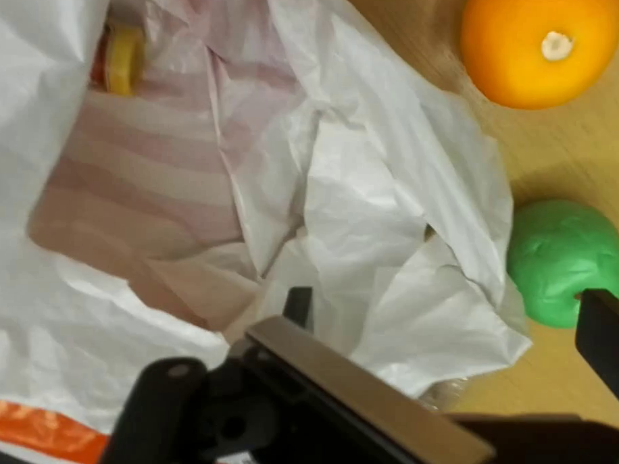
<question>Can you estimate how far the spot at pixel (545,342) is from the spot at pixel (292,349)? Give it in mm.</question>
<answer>343</answer>
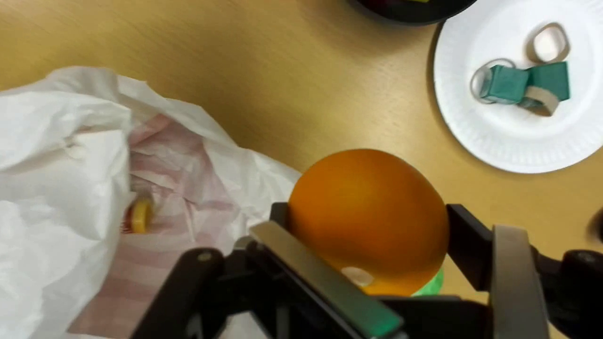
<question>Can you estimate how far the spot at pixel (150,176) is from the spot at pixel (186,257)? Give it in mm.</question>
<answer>283</answer>
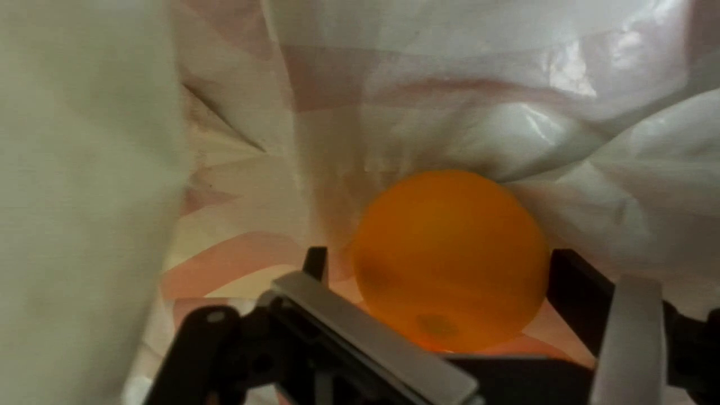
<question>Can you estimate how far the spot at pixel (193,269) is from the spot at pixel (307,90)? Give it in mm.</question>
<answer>133</answer>
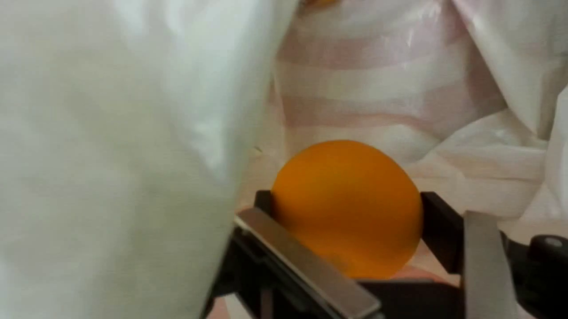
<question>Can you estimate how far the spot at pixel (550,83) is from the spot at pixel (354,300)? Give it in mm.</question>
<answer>176</answer>
